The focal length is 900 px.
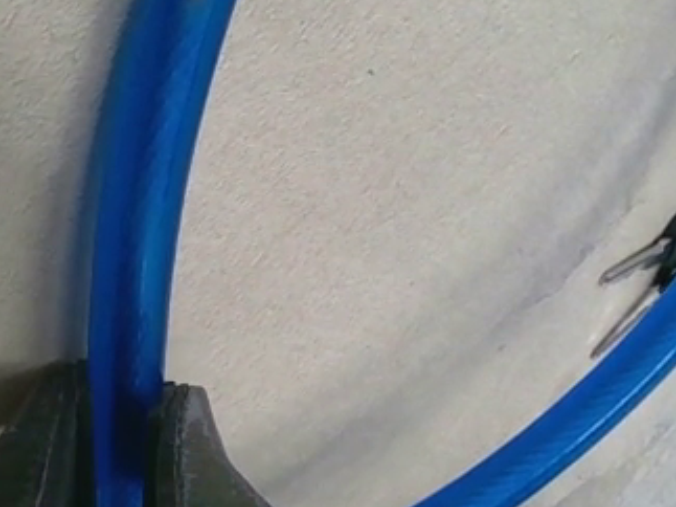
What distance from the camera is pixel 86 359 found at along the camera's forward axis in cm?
14.4

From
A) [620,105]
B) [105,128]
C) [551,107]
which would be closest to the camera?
[105,128]

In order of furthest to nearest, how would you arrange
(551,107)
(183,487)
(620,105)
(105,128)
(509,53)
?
(620,105), (551,107), (509,53), (105,128), (183,487)

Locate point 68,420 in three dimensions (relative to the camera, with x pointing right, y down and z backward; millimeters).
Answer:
(-36, 22, -115)

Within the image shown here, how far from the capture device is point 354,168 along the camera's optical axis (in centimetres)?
17.2

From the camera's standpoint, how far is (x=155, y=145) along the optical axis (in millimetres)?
121

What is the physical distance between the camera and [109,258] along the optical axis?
12.7 centimetres

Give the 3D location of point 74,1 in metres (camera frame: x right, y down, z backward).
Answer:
(-0.034, -0.033, -0.112)

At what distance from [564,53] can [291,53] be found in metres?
0.082

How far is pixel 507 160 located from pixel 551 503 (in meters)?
0.200

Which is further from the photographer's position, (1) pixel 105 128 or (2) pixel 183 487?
(1) pixel 105 128

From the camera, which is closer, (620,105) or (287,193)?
(287,193)

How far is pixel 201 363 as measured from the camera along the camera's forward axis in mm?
168

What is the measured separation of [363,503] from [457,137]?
11.0 cm

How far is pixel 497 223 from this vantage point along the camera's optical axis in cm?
22.1

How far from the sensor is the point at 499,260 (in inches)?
9.14

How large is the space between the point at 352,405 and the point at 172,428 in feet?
0.348

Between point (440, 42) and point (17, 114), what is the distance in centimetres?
8.6

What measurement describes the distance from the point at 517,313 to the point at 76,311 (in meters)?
0.147

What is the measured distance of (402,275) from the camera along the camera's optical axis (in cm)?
20.3

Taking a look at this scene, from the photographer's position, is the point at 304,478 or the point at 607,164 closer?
the point at 304,478

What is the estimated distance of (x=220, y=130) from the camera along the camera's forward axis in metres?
0.142

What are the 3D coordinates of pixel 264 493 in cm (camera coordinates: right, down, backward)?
(-1.8, 5.6, -20.9)
